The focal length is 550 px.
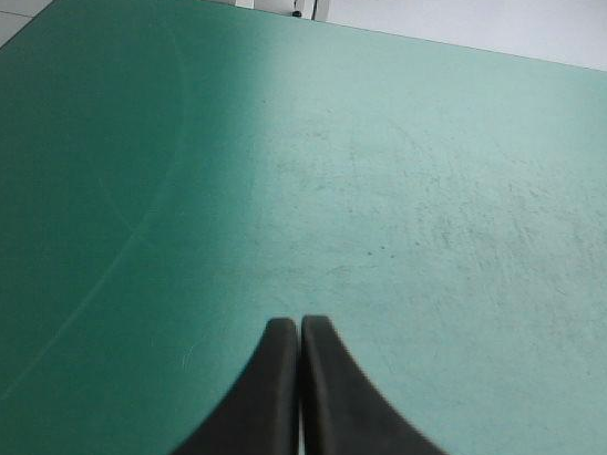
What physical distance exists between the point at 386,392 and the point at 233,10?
1.770 feet

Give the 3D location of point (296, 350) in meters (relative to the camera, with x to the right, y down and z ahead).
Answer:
(-0.001, 0.022, 0.100)

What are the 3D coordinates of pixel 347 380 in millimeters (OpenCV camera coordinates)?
(7, 25, 89)

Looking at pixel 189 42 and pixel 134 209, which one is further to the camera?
pixel 189 42

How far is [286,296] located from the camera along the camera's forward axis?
13.29 inches

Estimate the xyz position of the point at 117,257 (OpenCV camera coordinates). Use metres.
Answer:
(-0.115, 0.019, 0.340)

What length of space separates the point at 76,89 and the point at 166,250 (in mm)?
218

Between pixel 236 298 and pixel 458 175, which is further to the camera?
pixel 458 175

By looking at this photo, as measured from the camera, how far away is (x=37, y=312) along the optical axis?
30.0 centimetres

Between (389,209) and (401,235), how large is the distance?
0.029m

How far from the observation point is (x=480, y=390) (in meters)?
0.310

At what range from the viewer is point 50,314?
300 millimetres

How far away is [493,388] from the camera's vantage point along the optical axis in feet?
1.026

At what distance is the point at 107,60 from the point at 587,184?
0.462m

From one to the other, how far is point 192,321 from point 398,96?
36.0cm

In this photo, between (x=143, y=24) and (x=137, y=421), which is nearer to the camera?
(x=137, y=421)

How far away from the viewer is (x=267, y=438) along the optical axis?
0.073 metres

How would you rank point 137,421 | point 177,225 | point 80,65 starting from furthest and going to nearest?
point 80,65 → point 177,225 → point 137,421

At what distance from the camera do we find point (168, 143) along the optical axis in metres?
0.440

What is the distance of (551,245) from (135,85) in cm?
37.9

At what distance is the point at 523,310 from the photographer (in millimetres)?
363

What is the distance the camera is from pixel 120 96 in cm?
48.1

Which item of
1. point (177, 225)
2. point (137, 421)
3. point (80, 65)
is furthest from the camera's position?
point (80, 65)
